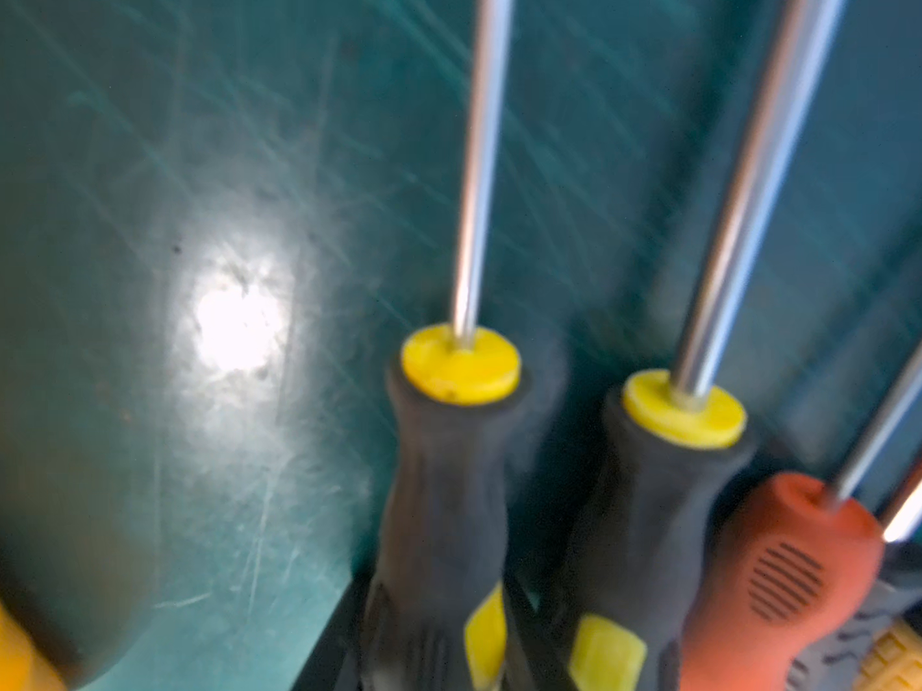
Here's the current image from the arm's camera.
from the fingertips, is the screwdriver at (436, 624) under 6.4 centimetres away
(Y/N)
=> Y
